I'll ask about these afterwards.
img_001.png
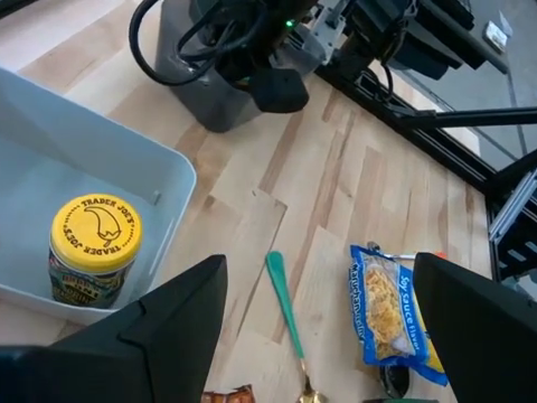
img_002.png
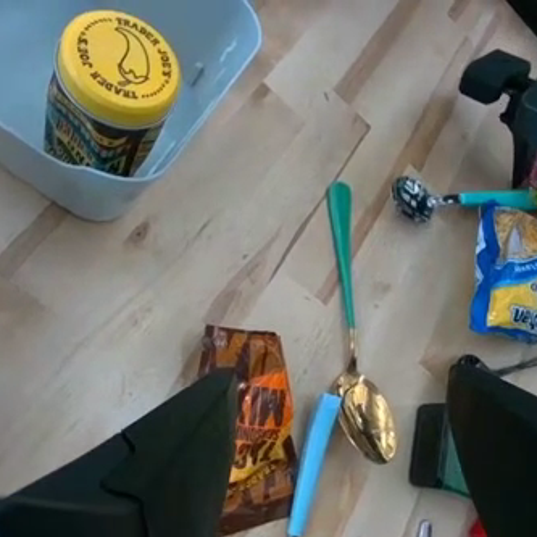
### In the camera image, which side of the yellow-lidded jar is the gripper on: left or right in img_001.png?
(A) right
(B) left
A

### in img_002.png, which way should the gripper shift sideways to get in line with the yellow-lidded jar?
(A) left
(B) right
A

